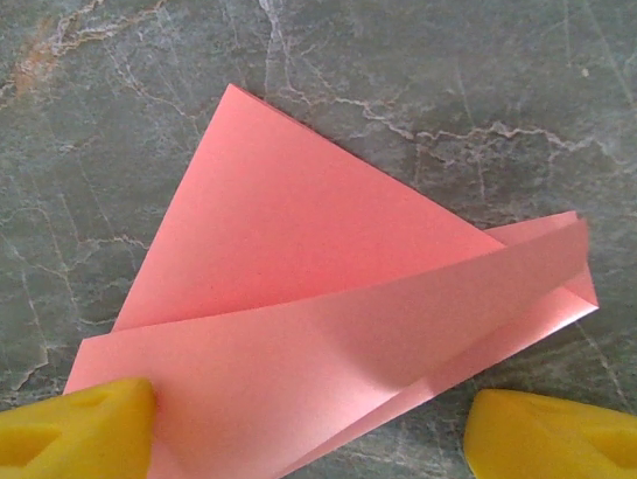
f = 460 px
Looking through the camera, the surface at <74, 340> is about 11.9cm away.
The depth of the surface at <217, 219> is 9.9cm.
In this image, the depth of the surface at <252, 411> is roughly 9.1cm.
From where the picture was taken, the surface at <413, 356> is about 8.0cm away.
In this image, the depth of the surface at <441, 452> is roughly 9.4cm.
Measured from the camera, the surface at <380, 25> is 8.4cm away.
